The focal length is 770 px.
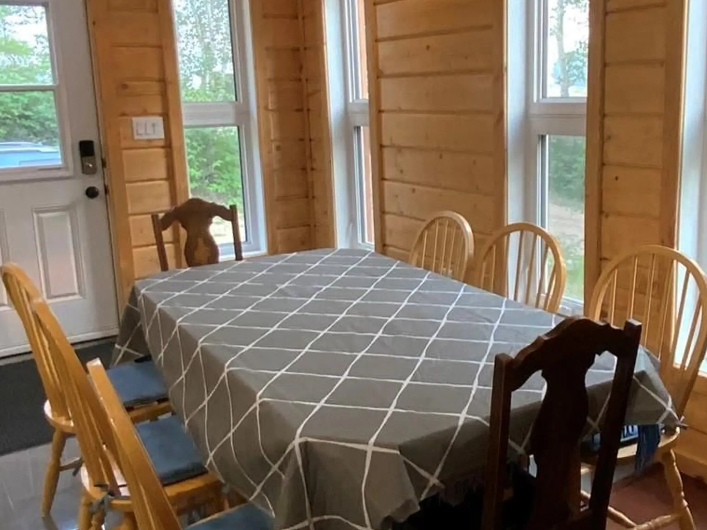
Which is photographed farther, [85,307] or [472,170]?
[85,307]

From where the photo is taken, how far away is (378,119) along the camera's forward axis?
3.78 m

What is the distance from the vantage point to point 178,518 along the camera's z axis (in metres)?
1.78

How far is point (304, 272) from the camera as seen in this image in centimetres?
250

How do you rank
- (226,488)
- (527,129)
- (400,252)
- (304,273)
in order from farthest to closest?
(400,252) > (527,129) > (304,273) > (226,488)

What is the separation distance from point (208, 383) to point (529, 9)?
1.96 meters

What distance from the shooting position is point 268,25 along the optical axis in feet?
14.1

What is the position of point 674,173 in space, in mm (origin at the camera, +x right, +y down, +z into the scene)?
(1002, -288, 2296)

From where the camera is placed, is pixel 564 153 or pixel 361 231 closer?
pixel 564 153

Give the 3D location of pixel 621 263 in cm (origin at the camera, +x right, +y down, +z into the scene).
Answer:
(75, -1, 207)

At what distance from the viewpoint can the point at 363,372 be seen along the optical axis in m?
1.58

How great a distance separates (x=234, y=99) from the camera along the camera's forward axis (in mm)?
4397

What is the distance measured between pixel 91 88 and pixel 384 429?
322 cm

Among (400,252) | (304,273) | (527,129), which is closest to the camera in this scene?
(304,273)

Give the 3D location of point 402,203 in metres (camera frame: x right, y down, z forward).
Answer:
(0.25, -0.31, 3.74)

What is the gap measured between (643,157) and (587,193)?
0.27m

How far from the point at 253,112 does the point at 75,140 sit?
953mm

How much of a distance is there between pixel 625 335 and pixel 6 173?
3.42 meters

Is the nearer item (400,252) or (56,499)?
(56,499)

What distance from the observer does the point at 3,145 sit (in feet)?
12.7

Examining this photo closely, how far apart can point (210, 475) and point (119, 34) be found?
2.82 m

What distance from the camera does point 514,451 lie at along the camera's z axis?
1.40 meters

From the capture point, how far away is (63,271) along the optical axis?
411 cm
